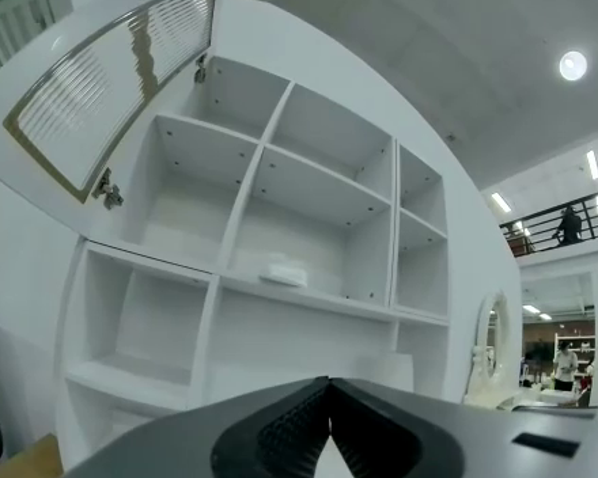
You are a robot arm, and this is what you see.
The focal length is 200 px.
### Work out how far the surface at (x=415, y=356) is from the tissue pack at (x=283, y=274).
About 61.8 cm

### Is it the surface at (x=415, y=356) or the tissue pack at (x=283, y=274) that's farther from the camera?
The surface at (x=415, y=356)

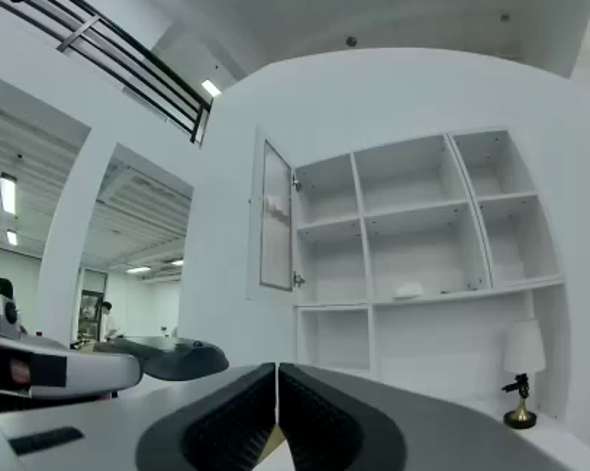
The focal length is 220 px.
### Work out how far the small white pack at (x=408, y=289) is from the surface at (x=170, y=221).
About 319.2 cm

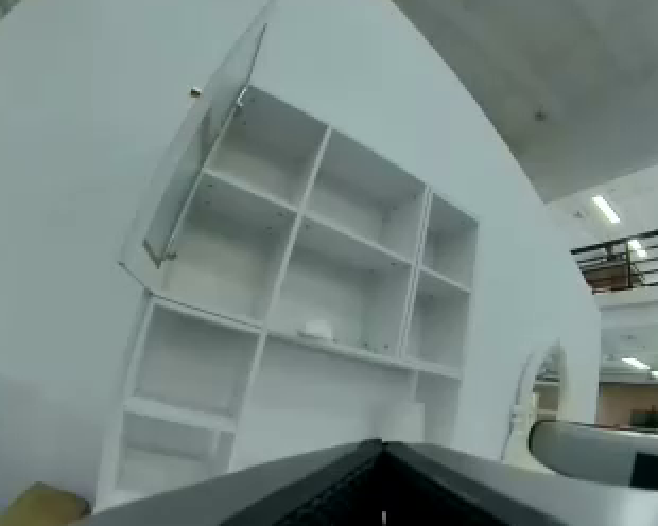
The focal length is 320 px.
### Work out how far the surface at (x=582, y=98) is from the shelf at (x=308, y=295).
About 539.3 cm

